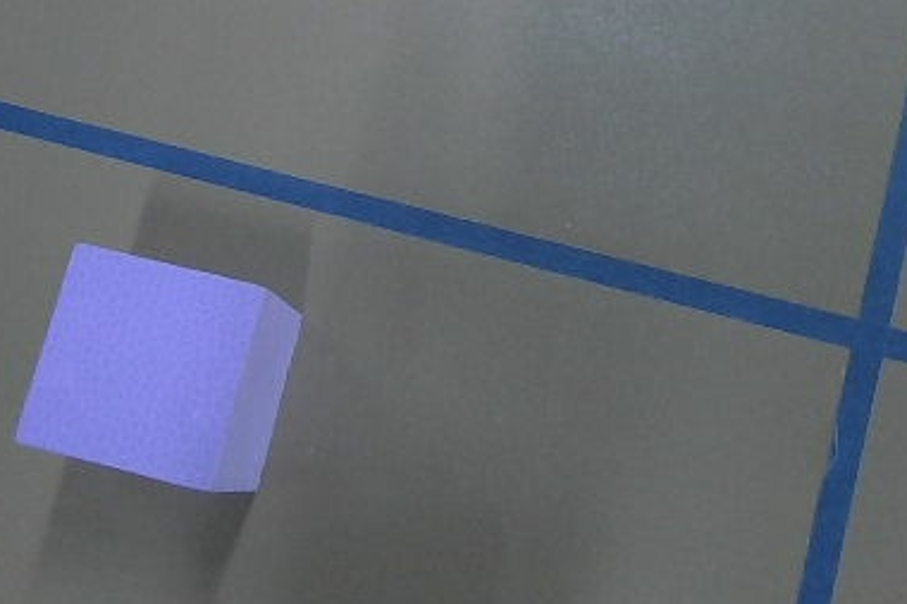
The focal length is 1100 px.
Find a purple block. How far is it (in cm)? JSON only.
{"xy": [161, 368], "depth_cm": 31.9}
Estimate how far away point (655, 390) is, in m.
0.363
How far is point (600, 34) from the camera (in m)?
0.390
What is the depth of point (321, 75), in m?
0.398
